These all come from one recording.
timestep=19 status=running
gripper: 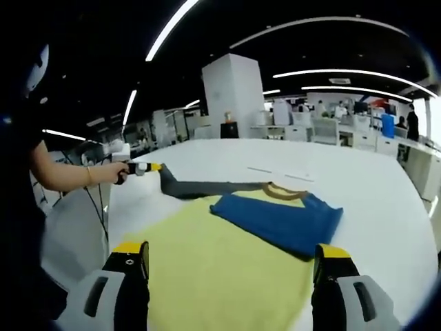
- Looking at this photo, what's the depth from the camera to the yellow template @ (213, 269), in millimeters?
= 205
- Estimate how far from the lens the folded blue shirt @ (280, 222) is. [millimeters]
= 277
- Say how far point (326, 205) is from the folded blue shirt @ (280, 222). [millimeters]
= 137
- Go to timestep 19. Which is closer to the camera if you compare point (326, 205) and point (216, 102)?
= point (326, 205)
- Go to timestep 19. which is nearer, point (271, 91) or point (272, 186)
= point (272, 186)
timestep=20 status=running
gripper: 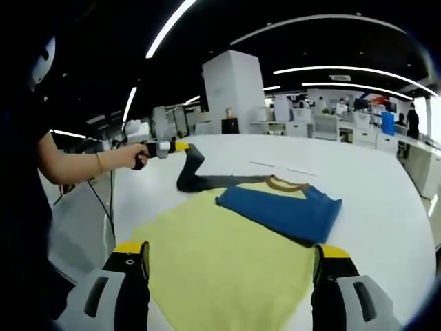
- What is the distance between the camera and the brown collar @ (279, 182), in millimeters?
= 419
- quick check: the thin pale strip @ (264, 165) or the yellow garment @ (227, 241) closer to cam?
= yellow garment
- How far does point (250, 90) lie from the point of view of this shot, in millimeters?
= 2895
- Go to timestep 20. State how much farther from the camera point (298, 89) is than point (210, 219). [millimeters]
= 4681
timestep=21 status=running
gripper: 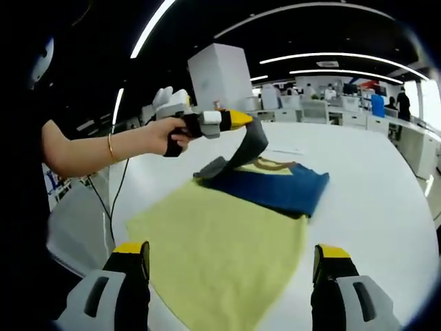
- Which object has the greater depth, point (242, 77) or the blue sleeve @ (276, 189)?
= point (242, 77)
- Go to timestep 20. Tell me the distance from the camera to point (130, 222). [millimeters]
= 342
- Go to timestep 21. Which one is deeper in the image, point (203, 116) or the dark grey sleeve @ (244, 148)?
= dark grey sleeve @ (244, 148)
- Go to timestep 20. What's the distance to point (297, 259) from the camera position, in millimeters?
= 190
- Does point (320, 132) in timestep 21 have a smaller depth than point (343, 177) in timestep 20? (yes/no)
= no
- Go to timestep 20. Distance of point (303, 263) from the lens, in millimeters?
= 179
